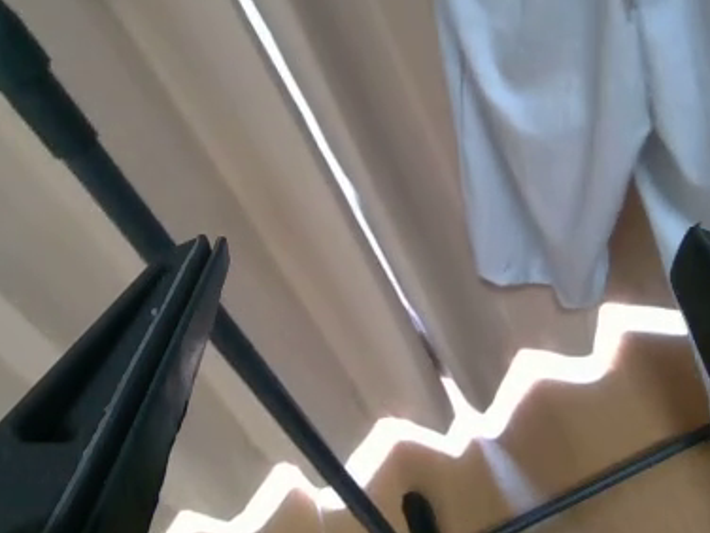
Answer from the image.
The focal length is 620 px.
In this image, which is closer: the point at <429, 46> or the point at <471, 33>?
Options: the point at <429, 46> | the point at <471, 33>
the point at <471, 33>
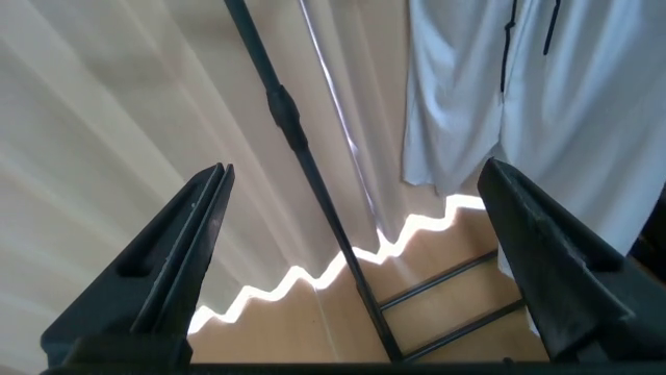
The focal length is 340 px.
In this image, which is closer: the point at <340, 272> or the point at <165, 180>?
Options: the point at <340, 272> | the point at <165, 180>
the point at <165, 180>
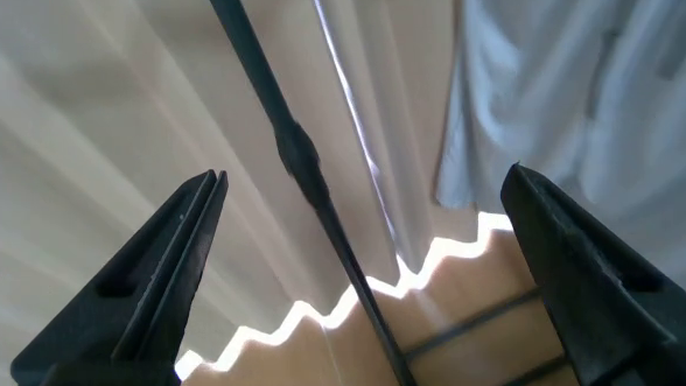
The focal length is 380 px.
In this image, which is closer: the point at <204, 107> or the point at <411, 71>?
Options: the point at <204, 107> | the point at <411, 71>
the point at <204, 107>
